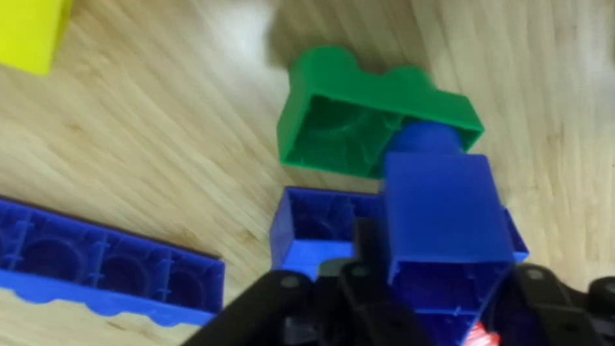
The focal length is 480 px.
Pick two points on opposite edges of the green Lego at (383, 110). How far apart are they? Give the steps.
Physical size ≈ 3.9 cm
Opposite edges: (373, 179), (389, 70)
Apparent size = √((389 - 373)² + (179 - 70)²) = 110 px
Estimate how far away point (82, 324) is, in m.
0.291
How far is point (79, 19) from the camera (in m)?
0.147
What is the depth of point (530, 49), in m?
0.183
